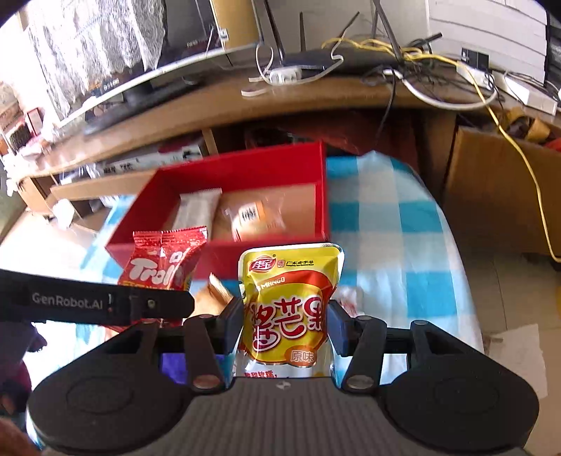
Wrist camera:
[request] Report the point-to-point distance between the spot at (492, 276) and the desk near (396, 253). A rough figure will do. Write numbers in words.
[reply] Forty-three centimetres.
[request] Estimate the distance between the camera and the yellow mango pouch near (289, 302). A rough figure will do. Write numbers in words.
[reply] Fourteen centimetres.
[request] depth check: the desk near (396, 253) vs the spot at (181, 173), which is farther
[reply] The spot at (181, 173).
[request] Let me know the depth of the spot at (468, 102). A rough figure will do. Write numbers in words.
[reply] Twenty-eight centimetres.
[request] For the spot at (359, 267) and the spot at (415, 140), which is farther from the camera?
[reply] The spot at (415, 140).
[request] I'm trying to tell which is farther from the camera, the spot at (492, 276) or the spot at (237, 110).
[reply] The spot at (492, 276).
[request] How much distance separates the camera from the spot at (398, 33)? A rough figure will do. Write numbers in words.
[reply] Forty-seven centimetres.
